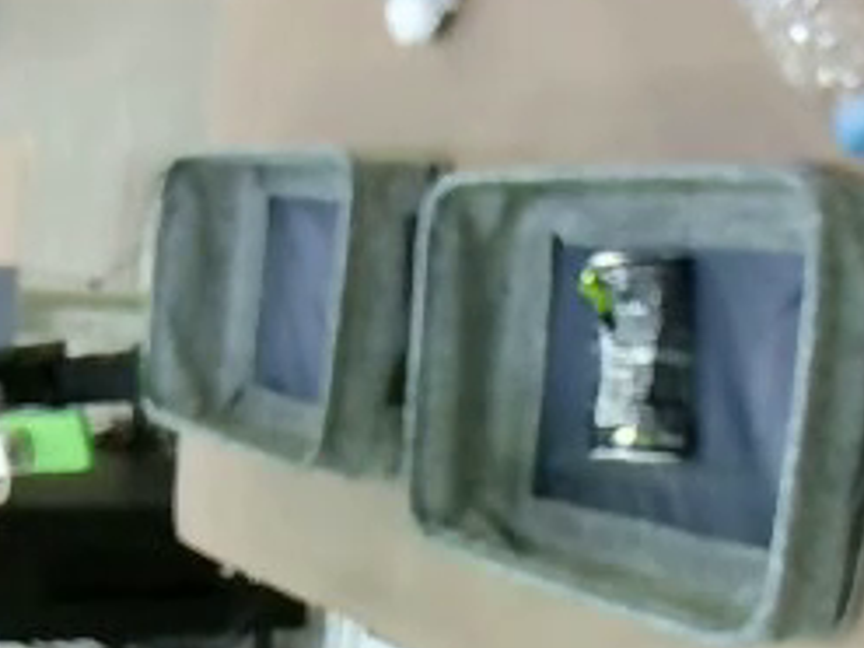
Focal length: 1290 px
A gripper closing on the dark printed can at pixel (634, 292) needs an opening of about 2 in.
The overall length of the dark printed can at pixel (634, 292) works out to 4 in.
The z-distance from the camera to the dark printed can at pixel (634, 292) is 27 in.
